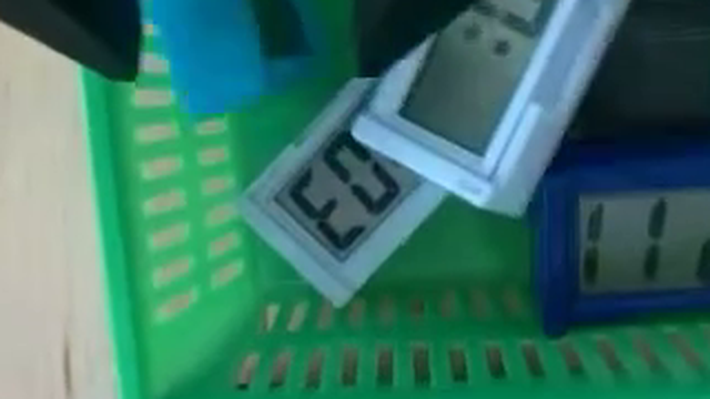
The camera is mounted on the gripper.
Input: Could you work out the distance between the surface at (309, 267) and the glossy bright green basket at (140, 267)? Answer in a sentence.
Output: Taking depth into account, the surface at (309, 267) and the glossy bright green basket at (140, 267) are 0.044 metres apart.
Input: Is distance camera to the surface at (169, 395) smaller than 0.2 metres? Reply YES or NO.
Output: YES
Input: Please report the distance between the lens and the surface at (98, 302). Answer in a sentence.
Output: The camera's distance to the surface at (98, 302) comes out to 0.189 metres.
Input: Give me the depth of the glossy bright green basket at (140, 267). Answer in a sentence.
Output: Along the camera's viewing axis, the glossy bright green basket at (140, 267) is 0.132 metres out.
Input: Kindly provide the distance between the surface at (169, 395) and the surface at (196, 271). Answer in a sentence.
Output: Going straight from the surface at (169, 395) to the surface at (196, 271) covers 0.027 metres.
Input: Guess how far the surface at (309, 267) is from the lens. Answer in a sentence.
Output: From where the picture was taken, the surface at (309, 267) is about 0.165 metres away.
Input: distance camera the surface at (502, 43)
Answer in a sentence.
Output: In camera coordinates, the surface at (502, 43) has a depth of 0.133 metres.
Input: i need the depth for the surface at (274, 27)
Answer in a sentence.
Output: The surface at (274, 27) sits 0.142 metres from the camera.
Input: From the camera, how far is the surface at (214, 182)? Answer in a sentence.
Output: From the lens, the surface at (214, 182) is about 0.164 metres away.
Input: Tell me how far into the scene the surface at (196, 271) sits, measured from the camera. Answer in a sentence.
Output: The surface at (196, 271) sits 0.152 metres from the camera.
